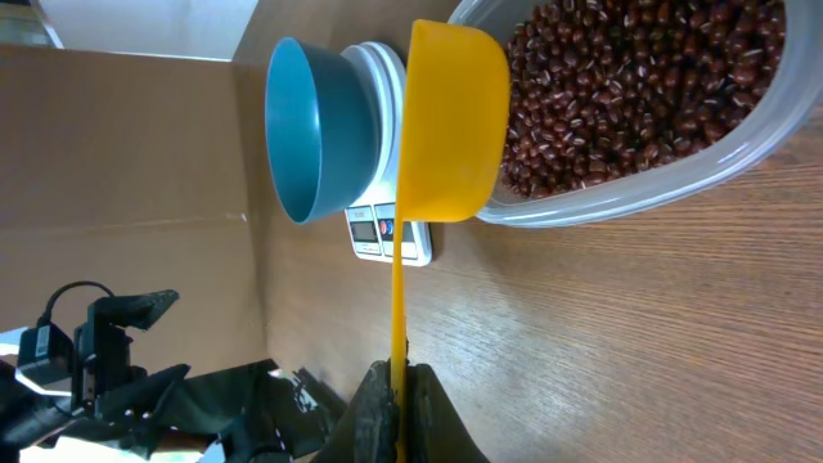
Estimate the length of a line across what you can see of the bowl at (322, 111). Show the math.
Real size ≈ 14.1 cm
Edges: (322, 49), (322, 216)
Apparent size = 216 - 49 = 167 px
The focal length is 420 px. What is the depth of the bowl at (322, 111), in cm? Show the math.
Depth = focal length * real size / apparent size = 420 * 14.1 / 167 = 35.5 cm
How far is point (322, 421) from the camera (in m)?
0.656
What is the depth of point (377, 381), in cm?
8.2
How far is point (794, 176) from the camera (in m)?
0.165
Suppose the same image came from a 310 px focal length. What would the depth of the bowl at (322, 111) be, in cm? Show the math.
Depth = focal length * real size / apparent size = 310 * 14.1 / 167 = 26.2 cm
